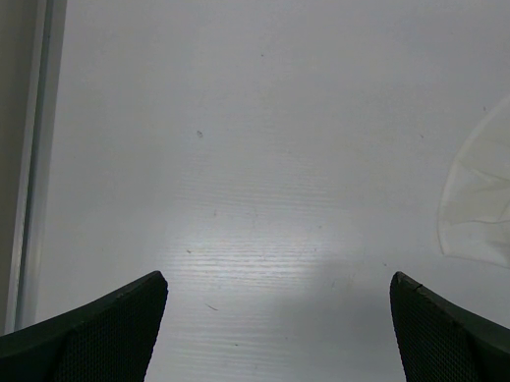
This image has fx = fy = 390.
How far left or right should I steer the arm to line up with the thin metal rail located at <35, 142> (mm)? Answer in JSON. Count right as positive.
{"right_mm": -264}
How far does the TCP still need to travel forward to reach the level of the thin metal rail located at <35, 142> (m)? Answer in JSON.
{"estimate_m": 0.245}
